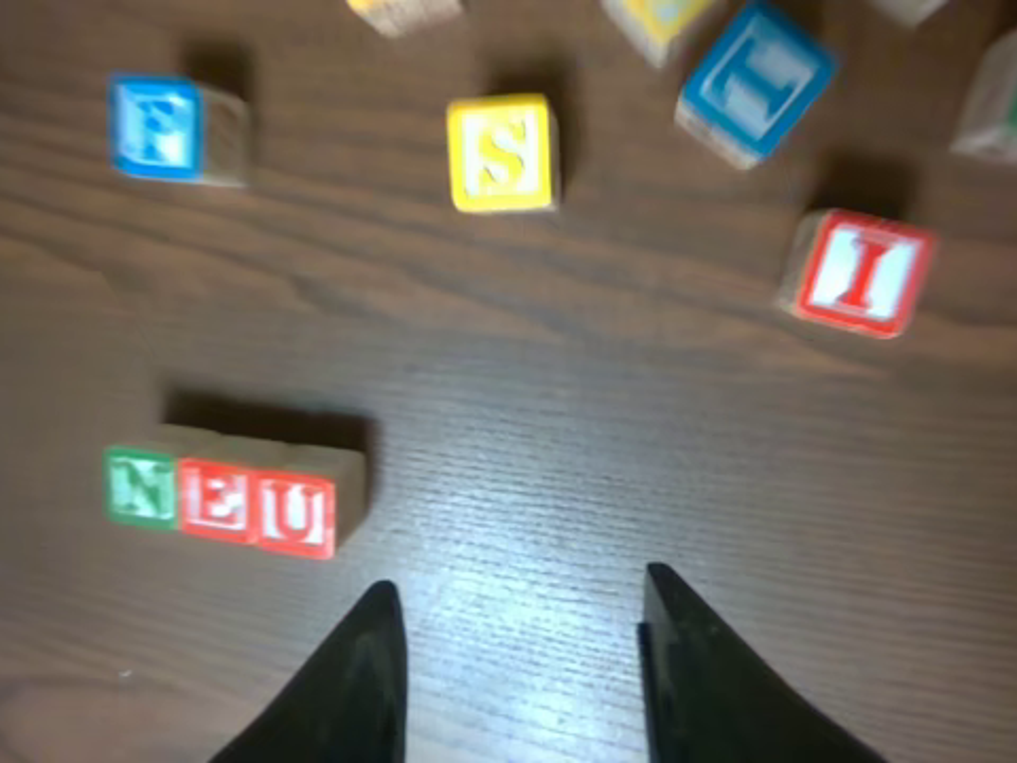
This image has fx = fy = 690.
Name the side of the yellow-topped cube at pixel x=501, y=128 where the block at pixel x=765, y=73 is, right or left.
right

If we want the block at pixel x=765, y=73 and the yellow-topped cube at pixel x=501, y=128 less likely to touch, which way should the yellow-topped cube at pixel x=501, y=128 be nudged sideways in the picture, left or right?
left

